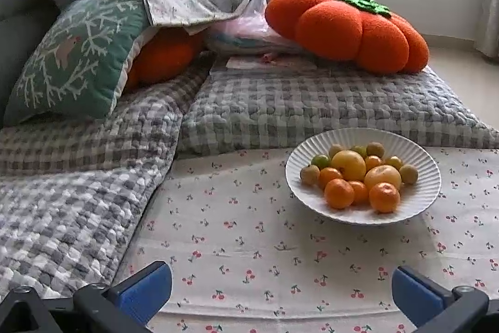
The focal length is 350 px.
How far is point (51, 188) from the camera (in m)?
0.428
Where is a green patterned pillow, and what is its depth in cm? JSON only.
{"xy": [75, 74], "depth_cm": 52.0}
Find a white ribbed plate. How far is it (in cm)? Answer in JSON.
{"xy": [419, 197], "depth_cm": 42.0}
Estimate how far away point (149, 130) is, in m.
0.535
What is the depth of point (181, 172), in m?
0.545
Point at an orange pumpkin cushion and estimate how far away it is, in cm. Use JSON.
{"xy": [334, 23], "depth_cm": 57.7}
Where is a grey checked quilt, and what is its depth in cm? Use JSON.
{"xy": [239, 109], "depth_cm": 56.5}
